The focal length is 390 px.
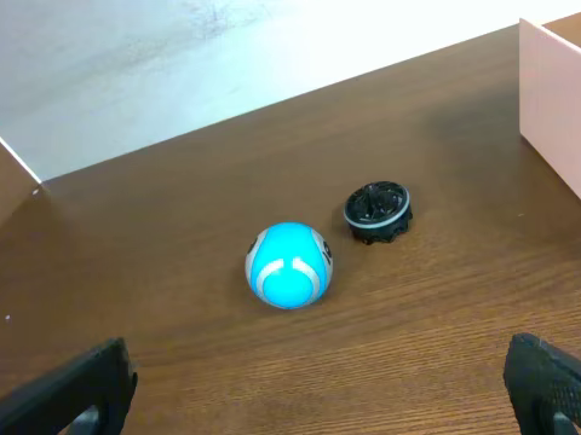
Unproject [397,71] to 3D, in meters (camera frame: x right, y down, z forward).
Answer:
(0.146, -0.198, 0.522)

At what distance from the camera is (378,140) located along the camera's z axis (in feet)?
1.355

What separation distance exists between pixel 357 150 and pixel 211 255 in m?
0.185

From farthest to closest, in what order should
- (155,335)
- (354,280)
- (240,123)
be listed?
(240,123)
(155,335)
(354,280)

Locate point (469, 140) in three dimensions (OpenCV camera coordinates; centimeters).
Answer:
(16.7, -7.2, 35.4)

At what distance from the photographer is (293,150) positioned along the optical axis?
0.466 m

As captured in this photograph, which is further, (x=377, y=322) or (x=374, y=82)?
(x=374, y=82)

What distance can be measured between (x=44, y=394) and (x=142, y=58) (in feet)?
1.915

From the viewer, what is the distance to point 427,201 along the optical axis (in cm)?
31.6

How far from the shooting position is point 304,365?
0.815ft

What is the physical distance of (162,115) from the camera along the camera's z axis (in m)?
0.622

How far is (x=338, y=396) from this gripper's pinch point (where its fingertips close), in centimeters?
14.8

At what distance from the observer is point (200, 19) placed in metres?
0.530

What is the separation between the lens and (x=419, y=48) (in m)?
0.533

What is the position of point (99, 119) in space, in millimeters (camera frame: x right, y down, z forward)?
(-294, -153, 632)

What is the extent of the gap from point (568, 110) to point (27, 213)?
0.700 m

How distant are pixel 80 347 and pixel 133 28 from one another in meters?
0.417

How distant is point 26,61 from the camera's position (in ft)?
1.912

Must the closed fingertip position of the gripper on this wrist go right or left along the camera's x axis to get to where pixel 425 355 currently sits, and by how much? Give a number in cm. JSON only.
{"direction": "right", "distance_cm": 7.1}

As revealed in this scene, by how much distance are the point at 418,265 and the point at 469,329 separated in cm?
6.0

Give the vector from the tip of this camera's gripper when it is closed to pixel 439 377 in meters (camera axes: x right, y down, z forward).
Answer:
(0.075, 0.054, 0.114)

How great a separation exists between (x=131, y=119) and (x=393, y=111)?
1.341 feet

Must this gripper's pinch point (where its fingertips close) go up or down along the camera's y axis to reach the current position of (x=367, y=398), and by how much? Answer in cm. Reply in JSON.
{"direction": "down", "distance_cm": 6.8}

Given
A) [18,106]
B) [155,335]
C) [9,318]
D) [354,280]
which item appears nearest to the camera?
[354,280]

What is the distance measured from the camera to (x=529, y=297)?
0.726 feet

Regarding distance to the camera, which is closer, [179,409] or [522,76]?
[179,409]

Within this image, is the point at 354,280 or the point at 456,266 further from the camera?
the point at 354,280
